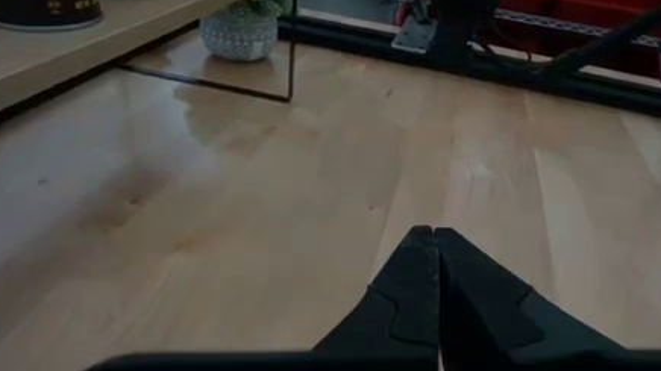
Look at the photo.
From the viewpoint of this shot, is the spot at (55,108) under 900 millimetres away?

yes

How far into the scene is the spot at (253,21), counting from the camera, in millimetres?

about 593 millimetres

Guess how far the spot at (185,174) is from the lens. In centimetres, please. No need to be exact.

about 42 centimetres

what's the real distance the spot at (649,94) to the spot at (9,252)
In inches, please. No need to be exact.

about 29 inches

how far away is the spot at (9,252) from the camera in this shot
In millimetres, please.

about 332 millimetres

